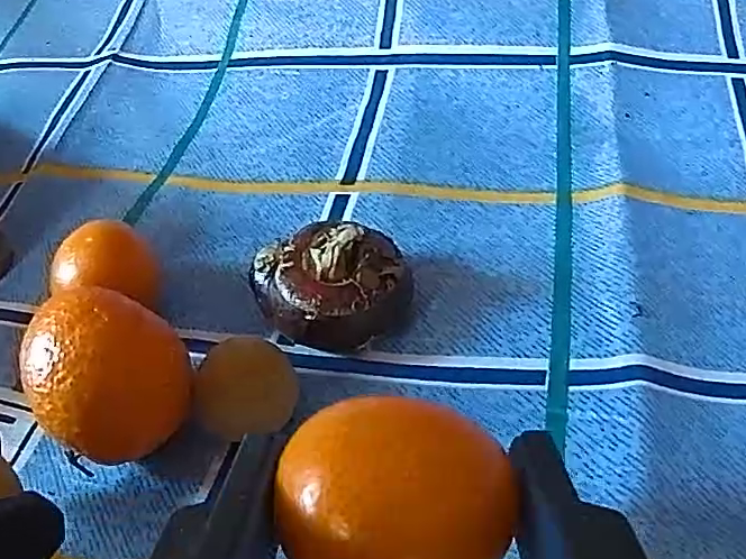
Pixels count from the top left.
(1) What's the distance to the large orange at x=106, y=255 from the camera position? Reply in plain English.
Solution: The depth at the large orange at x=106, y=255 is 0.188 m.
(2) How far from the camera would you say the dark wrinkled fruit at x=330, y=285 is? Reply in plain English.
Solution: The depth at the dark wrinkled fruit at x=330, y=285 is 0.184 m.
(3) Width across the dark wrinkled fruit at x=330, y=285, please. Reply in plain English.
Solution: The dark wrinkled fruit at x=330, y=285 is roughly 0.041 m across.
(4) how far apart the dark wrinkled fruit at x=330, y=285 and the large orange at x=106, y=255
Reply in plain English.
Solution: Between the dark wrinkled fruit at x=330, y=285 and the large orange at x=106, y=255, the distance is 0.067 m.
